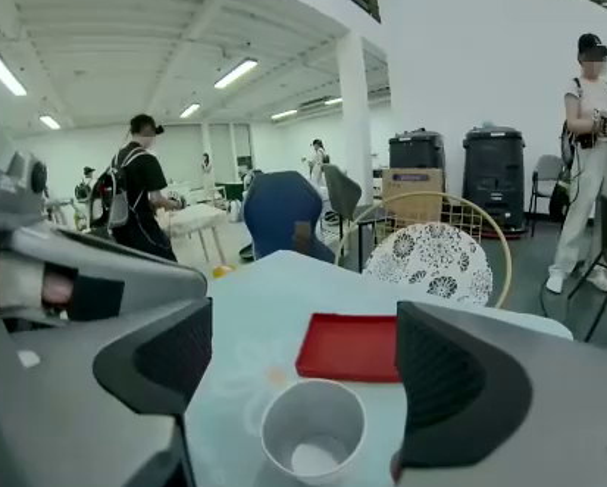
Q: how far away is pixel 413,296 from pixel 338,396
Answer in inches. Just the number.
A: 10.2
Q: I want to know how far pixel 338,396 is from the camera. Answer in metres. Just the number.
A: 0.168
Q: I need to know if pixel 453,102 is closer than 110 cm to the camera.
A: Nope
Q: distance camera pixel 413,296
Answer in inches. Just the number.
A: 14.5
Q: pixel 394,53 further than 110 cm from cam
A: Yep
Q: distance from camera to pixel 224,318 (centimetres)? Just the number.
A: 37.9
